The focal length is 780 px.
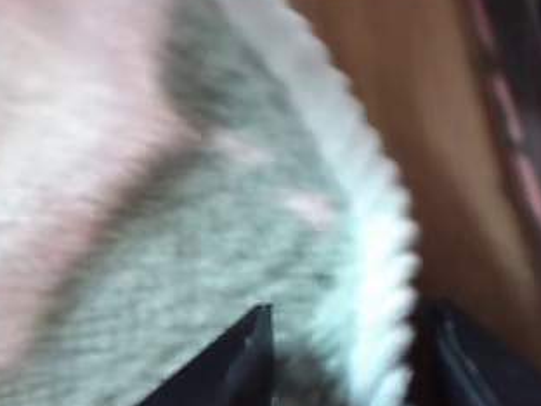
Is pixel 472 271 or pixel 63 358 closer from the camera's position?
pixel 472 271

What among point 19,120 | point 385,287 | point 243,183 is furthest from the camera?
point 19,120

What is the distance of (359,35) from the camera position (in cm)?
14.1

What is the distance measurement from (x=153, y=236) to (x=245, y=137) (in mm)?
27

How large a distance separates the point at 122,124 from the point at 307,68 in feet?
0.138

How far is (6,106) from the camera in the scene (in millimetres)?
168

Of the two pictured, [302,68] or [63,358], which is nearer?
[302,68]

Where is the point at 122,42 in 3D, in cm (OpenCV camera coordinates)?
(-2.8, -3.0, 14.9)

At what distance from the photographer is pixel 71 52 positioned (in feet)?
0.517

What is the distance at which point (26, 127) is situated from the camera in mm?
165

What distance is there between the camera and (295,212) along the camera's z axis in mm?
139

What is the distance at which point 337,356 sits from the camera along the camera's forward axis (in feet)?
0.431

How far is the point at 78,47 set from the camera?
6.14 inches

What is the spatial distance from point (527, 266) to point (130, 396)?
0.259 feet

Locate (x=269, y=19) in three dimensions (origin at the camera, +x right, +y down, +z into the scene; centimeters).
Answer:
(0.0, -3.1, 13.2)

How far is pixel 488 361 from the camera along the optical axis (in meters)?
0.106

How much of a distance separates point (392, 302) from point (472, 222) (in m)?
0.023

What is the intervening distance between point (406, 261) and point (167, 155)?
52 mm

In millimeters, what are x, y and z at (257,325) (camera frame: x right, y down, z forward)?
(-2, 19, 123)

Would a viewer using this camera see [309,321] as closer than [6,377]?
Yes

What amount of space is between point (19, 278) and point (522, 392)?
107 mm

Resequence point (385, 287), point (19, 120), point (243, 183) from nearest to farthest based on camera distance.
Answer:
point (385, 287) < point (243, 183) < point (19, 120)

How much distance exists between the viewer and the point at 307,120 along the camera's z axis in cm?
13.2
